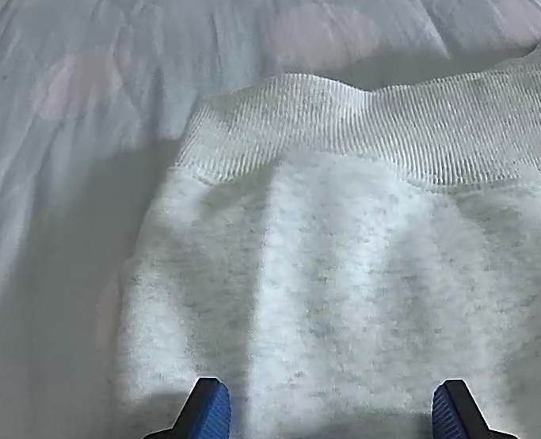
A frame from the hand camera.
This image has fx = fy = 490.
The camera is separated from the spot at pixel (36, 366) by 16.1 cm.
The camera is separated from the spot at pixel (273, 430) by 11.9 cm.
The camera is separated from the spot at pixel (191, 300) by 14.3 cm.
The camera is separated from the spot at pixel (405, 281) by 14.2 cm.
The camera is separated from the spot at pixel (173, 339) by 13.6 cm.
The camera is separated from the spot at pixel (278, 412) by 12.1 cm.
